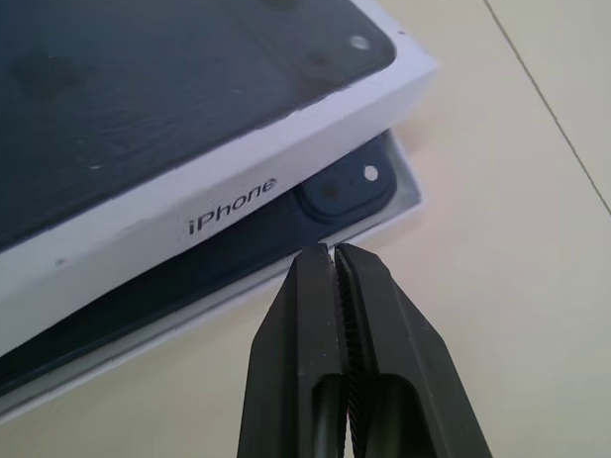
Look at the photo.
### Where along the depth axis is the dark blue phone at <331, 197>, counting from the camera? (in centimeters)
15.5

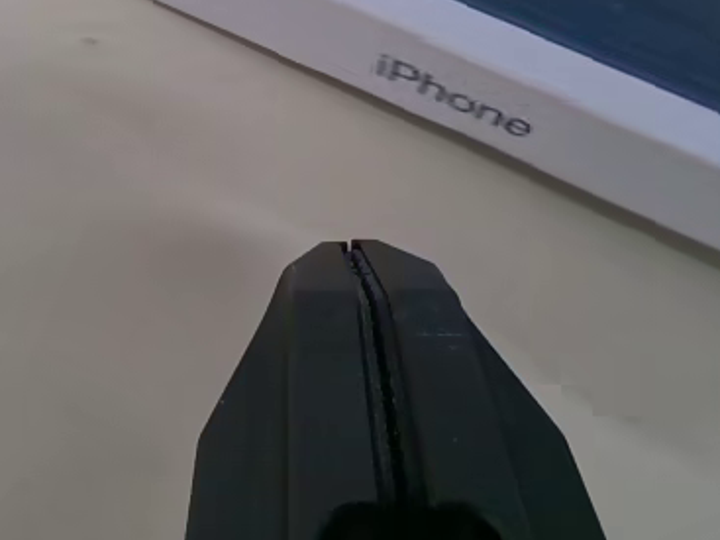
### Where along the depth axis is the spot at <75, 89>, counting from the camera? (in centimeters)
11.3

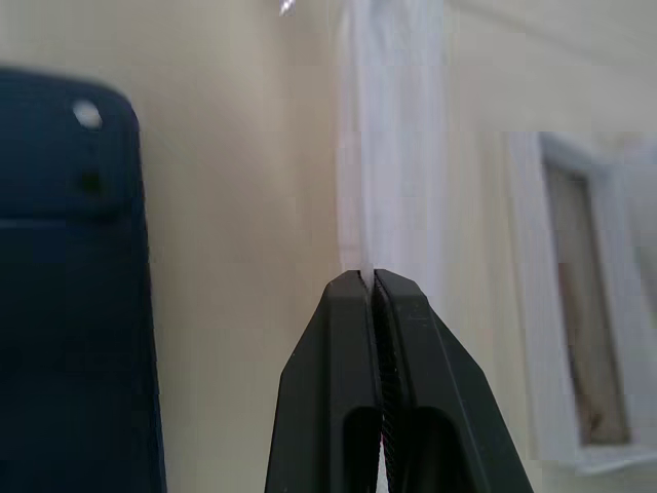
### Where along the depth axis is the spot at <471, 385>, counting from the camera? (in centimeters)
6.3

